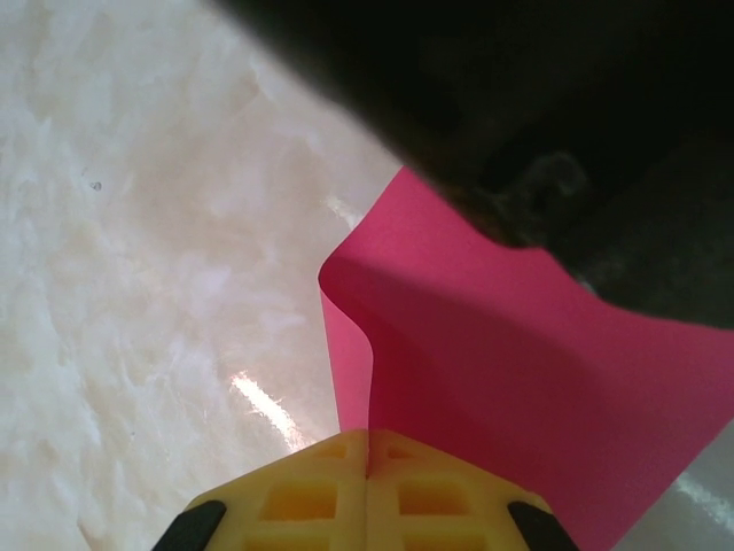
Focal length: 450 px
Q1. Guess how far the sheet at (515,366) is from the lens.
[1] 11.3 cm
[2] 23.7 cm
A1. 1

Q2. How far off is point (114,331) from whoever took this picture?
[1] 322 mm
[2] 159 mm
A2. 2

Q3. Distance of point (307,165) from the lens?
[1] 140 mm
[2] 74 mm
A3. 1

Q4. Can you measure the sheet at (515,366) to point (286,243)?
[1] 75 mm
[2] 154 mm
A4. 1

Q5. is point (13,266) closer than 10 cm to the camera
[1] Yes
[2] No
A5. 2

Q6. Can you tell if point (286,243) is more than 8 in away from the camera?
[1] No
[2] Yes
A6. 1

